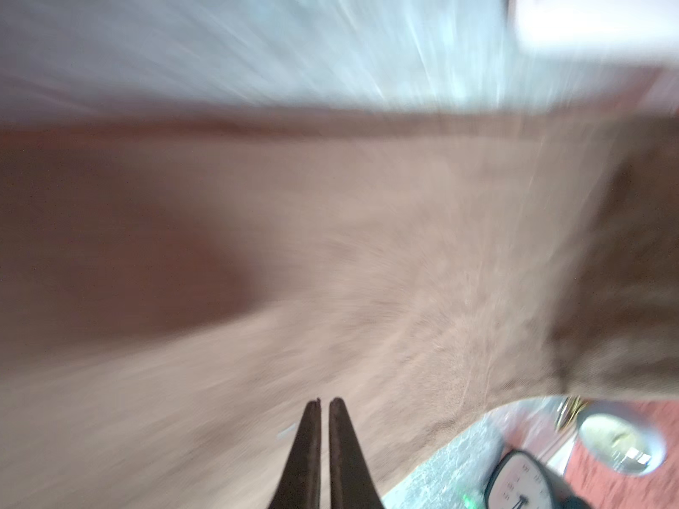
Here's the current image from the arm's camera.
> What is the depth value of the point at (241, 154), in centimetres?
10.1 centimetres
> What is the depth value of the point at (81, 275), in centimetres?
8.5 centimetres
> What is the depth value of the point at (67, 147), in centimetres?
7.5 centimetres
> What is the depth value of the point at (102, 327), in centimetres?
9.2 centimetres
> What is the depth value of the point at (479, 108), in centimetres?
16.1 centimetres
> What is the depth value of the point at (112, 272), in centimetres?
8.9 centimetres
